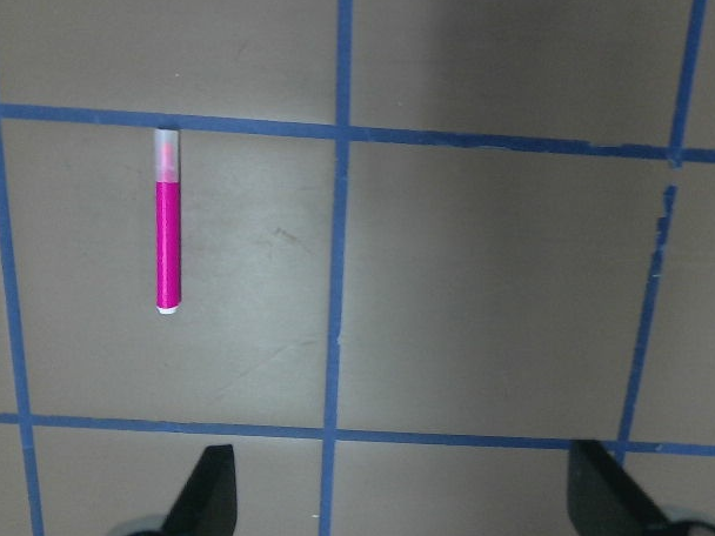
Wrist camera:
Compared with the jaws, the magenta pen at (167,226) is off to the left.
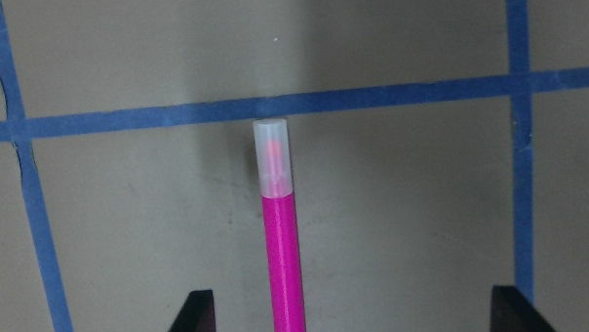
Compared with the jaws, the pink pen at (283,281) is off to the left.
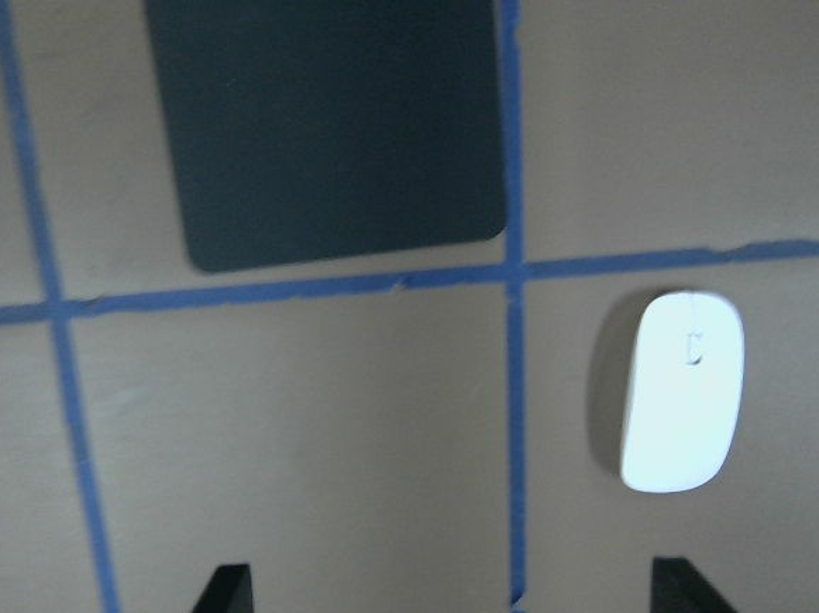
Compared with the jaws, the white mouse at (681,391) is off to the right.
